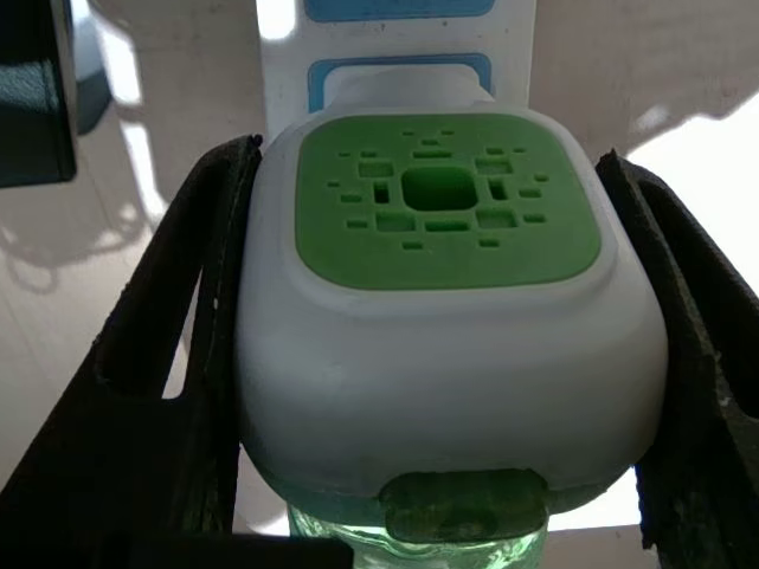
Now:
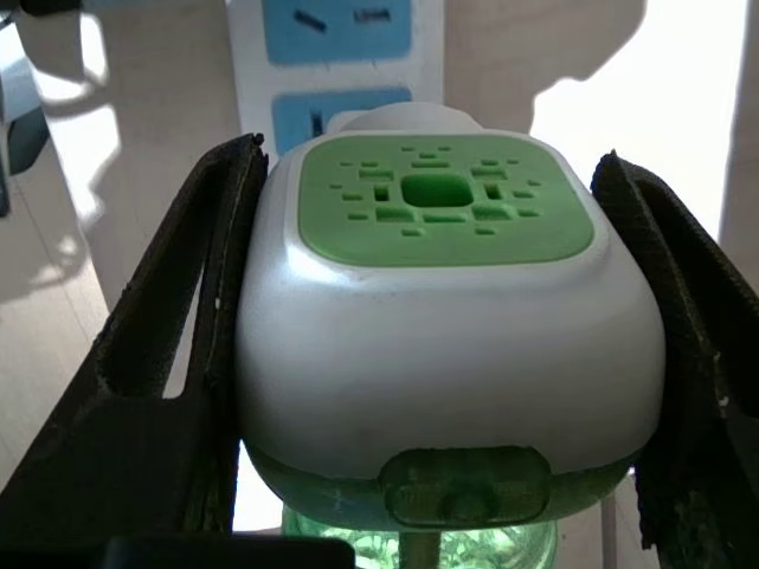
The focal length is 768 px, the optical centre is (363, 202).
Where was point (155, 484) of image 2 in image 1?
on the gripper
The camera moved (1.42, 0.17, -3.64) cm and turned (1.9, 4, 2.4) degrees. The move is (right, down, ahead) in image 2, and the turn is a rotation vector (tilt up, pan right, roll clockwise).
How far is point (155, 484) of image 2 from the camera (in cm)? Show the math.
In image 1: it moves with the camera, so can't triangulate
Estimated depth ≈ 6.5 cm
